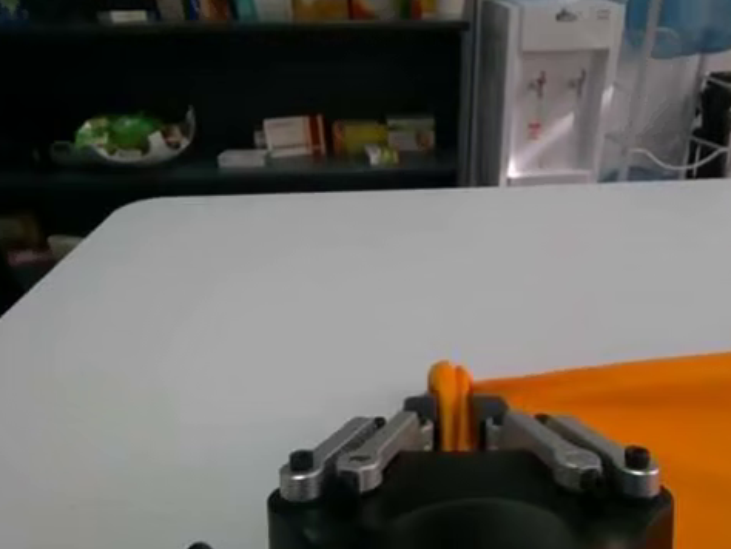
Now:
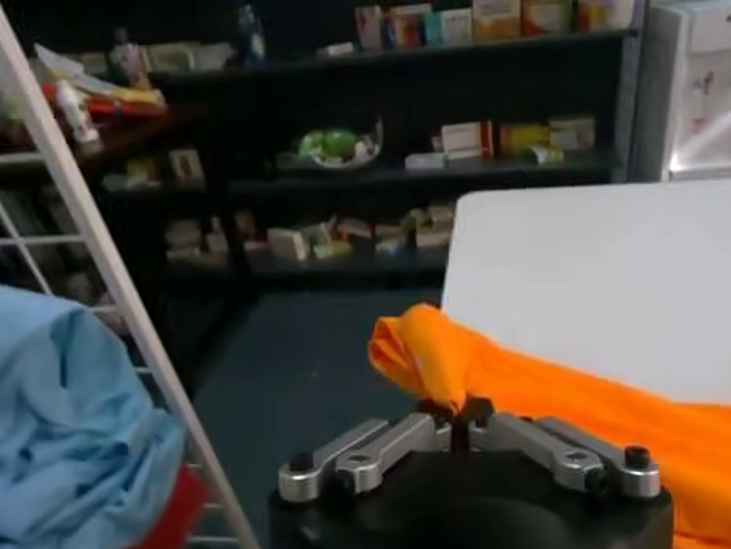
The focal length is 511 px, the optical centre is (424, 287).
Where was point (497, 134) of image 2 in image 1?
[329, 131]
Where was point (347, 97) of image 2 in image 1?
[147, 78]
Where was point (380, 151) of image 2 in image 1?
[188, 145]
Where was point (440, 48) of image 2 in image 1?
[253, 24]
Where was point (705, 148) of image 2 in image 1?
[542, 155]
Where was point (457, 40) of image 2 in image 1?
[274, 18]
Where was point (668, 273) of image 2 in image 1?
[361, 341]
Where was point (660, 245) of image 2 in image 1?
[373, 288]
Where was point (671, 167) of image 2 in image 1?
[509, 173]
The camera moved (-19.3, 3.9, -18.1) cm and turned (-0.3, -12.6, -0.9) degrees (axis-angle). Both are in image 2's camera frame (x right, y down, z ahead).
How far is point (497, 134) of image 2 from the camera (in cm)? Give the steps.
Same point in image 1: (329, 131)
Lens distortion: small
Corrected for the turn = (329, 131) rotated by (0.3, 12.6, 0.9) degrees = (445, 130)
Disparity in x = 445 − 497 = -52 px
Pixels from centre = 445 − 424 = 21 px
Depth = (focal length × move right − pixels from centre × move ahead) / disparity = (511 × (-19.3) − 21 × (-18.1)) / (-52) = (-9862.3 − (-380.1)) / (-52) = -9482.2 / (-52) = 182.4 cm
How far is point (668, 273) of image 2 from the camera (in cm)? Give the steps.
Same point in image 1: (361, 341)
Lens distortion: small
Corrected for the turn = (361, 341) rotated by (0.3, 12.6, 0.9) degrees = (473, 338)
Disparity in x = 473 − 668 = -195 px
Pixels from centre = 473 − 424 = 49 px
Depth = (focal length × move right − pixels from centre × move ahead) / disparity = (511 × (-19.3) − 49 × (-18.1)) / (-195) = (-9862.3 − (-886.9)) / (-195) = -8975.4 / (-195) = 46.0 cm
